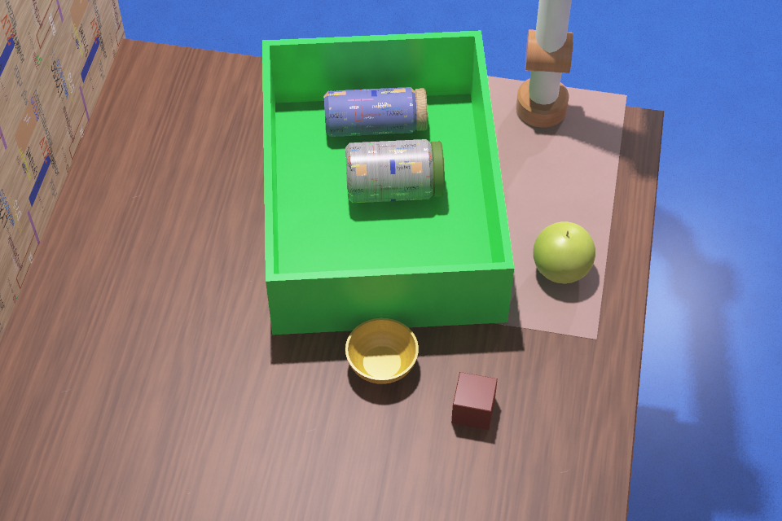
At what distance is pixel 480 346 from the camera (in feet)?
5.83

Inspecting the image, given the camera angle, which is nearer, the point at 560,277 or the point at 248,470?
the point at 248,470

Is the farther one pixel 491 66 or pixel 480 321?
pixel 491 66

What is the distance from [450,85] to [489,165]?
0.726 ft

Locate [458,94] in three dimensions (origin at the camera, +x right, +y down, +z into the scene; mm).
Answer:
(96, -238, 2020)

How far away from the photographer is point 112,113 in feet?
6.57

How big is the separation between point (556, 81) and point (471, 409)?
0.51 meters

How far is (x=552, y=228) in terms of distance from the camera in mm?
1800

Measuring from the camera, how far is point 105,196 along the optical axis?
6.288 ft

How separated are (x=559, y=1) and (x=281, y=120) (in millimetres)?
434

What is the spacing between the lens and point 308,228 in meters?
1.88

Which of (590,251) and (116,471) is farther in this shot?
(590,251)

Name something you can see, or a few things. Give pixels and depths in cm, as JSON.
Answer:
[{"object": "jar", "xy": [394, 170], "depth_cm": 184.6}, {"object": "cube", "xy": [474, 400], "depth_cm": 167.9}]

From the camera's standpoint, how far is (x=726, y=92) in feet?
9.91

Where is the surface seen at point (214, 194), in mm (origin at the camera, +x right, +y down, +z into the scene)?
(-240, -89, 1918)

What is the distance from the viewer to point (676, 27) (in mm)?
3132

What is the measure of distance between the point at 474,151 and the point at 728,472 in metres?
0.89

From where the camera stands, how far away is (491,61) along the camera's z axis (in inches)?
120.92
